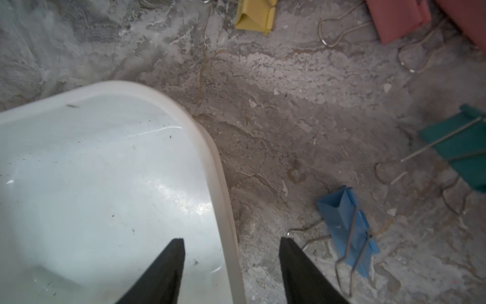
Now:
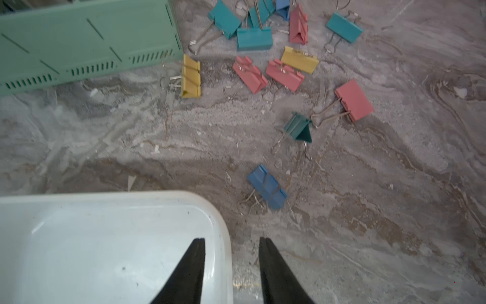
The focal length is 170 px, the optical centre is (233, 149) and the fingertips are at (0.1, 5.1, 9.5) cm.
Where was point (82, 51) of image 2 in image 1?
out of view
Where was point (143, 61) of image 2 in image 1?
out of view
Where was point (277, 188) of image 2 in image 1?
[364, 234]
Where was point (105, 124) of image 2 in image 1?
[111, 56]
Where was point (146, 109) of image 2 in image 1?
[173, 41]
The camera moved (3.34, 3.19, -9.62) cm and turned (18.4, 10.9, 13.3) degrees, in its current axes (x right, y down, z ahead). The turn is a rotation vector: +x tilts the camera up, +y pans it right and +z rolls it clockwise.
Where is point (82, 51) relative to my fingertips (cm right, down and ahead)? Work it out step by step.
In image 1: out of view, so can't triangulate
Estimated depth ≈ 20.5 cm
Right of the camera ≈ -18.2 cm
Down from the camera ≈ -11.1 cm
Offset = (right, down, depth) - fingertips = (-18.2, -11.1, 20.5) - (0.1, 5.1, 9.5) = (-18.3, -16.2, 11.0) cm
Between the fingers? no
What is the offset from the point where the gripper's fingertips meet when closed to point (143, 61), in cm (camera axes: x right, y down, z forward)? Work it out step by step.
In image 1: out of view, so can't triangulate
Estimated depth ≈ 23.9 cm
Right of the camera ≈ -12.7 cm
Down from the camera ≈ -11.6 cm
Offset = (right, down, depth) - fingertips = (-12.7, -11.6, 23.9) - (0.1, 5.1, 9.5) = (-12.8, -16.7, 14.4) cm
Between the fingers? no
